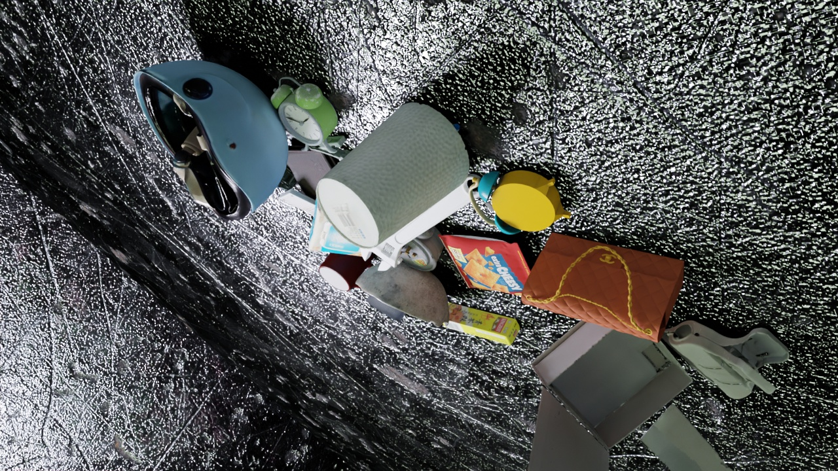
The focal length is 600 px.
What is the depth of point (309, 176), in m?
1.001
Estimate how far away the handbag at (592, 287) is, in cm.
75.8
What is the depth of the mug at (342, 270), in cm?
115.7
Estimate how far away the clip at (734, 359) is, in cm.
79.2
